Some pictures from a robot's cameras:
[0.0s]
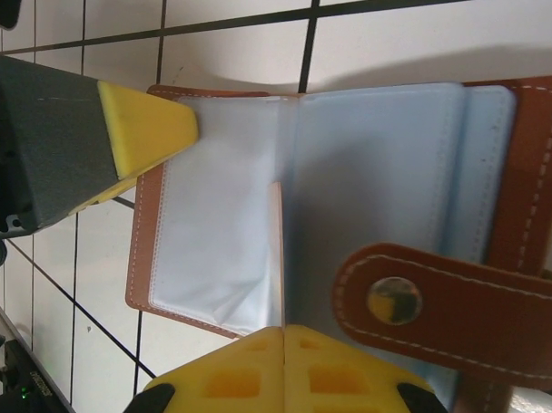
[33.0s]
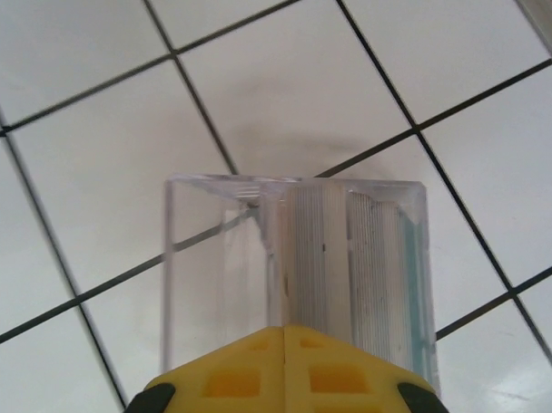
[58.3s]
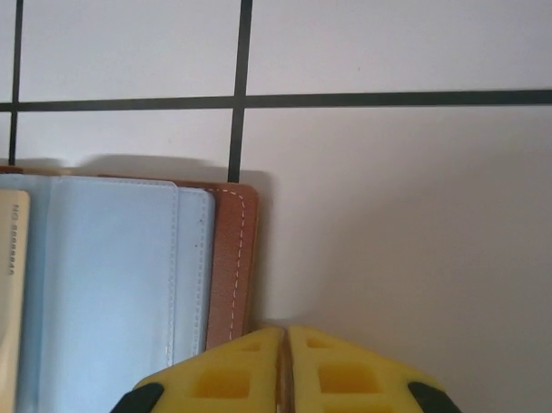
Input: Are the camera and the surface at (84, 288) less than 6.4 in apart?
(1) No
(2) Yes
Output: 2
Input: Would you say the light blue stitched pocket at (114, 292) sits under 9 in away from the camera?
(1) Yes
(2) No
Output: 1
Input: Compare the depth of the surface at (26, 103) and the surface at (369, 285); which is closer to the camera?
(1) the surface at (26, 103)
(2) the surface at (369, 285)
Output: 2
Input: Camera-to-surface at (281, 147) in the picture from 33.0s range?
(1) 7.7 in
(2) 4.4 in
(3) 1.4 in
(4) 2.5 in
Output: 1
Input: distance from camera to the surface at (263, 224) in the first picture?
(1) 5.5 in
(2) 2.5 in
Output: 1
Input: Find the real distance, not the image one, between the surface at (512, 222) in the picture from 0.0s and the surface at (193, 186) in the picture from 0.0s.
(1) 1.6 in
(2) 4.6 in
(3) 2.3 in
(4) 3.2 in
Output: 2
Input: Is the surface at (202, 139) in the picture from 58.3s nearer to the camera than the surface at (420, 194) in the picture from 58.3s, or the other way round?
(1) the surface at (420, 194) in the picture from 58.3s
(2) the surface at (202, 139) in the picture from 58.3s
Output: 1
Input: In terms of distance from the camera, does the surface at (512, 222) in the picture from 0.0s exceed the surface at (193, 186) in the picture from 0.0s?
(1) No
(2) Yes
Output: 1
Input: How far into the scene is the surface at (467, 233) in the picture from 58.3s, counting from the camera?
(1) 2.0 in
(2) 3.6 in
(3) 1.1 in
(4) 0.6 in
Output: 2
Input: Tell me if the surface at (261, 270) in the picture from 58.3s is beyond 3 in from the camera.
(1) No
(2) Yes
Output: 2
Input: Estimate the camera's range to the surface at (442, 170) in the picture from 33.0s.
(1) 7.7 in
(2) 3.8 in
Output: 1
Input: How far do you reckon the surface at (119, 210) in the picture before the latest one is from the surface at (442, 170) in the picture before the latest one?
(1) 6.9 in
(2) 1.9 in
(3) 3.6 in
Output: 1
